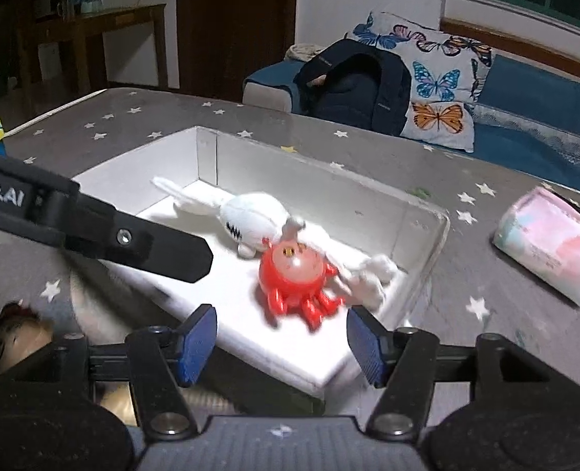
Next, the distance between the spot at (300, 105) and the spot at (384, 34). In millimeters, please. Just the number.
600
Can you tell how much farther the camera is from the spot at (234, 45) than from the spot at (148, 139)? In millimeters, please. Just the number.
1776
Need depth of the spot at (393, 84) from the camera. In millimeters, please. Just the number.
1198
